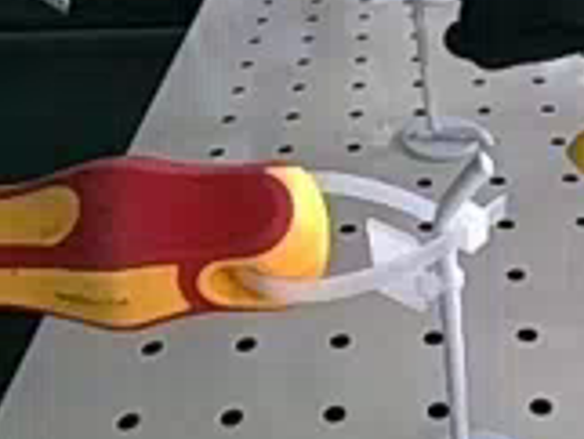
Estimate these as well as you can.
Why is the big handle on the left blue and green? It isn't; it's red and yellow
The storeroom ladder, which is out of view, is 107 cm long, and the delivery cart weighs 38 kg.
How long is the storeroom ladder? 107 cm
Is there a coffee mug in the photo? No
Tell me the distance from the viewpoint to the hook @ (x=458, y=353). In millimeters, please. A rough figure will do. 162 mm
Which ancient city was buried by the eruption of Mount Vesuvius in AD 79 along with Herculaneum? Pompeii
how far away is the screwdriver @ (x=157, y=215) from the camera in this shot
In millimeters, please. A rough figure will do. 137 mm
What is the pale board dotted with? Rows of small holes
